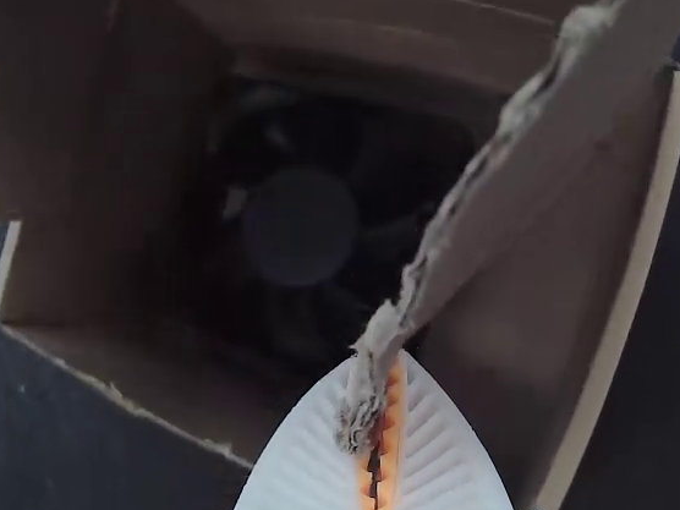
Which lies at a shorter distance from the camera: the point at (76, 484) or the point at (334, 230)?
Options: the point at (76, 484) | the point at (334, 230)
the point at (334, 230)
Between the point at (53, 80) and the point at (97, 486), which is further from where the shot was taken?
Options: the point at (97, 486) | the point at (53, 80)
the point at (97, 486)
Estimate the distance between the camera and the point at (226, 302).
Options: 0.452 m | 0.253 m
0.253 m
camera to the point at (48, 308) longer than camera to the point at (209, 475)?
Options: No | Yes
No
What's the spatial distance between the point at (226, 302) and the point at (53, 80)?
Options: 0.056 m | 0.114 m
0.114 m
